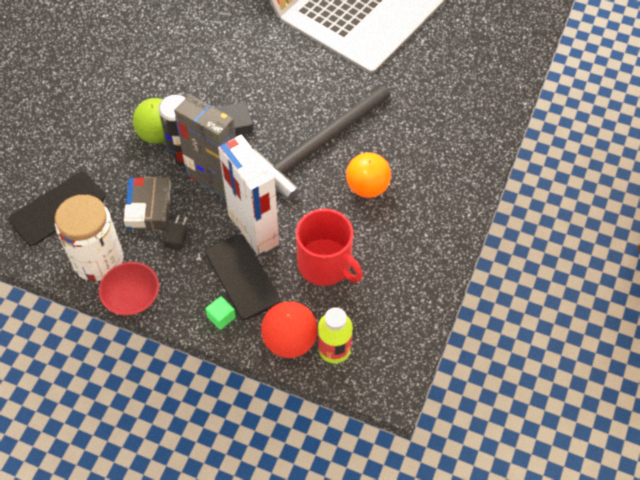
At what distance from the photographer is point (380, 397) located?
1.388 meters

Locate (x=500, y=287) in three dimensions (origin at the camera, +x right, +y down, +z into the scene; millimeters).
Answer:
(444, 117, 2297)

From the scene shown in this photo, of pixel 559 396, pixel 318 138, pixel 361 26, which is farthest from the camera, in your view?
pixel 559 396

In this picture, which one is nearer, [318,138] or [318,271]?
[318,271]

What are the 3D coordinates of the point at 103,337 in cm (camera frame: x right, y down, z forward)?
(-51.6, 23.3, 222.6)

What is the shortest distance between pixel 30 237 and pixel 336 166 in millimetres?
522

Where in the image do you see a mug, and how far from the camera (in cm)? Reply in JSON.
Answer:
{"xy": [324, 241], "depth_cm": 152.4}

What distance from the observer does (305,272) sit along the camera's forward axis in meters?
1.474

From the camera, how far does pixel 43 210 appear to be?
1.550 m

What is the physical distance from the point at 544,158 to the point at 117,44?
1.243 metres

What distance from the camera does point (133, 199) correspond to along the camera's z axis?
5.041 feet

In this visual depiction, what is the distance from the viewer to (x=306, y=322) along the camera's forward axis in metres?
1.374

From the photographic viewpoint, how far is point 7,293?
2287 mm

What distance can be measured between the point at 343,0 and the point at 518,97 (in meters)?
0.389

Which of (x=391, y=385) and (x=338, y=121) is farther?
(x=338, y=121)

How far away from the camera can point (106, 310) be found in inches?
57.59

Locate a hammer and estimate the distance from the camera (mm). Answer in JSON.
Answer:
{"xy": [320, 142], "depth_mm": 1608}

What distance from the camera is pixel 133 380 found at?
2169mm

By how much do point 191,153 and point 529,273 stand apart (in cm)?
110.3
